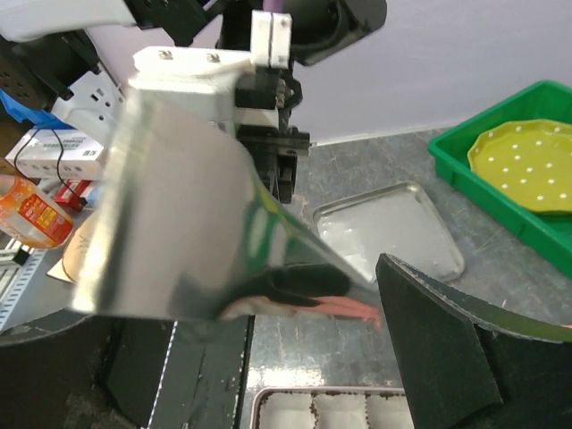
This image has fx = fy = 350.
Measured from the camera, is the spot at (532, 287) farther than the spot at (458, 55)?
Options: Yes | No
Answer: No
Which is nearer in depth, the spot at (458, 164) or the spot at (283, 189)?
Options: the spot at (283, 189) | the spot at (458, 164)
Answer: the spot at (283, 189)
How much distance lies between the spot at (458, 164) and the spot at (305, 399), point to point?
Options: 0.222 metres | 0.387 metres | 0.672 metres | 0.128 metres
Answer: 0.387 metres
Estimate the distance from the camera to the spot at (270, 126).
Options: 0.190 metres | 0.337 metres | 0.060 metres | 0.107 metres
Answer: 0.190 metres
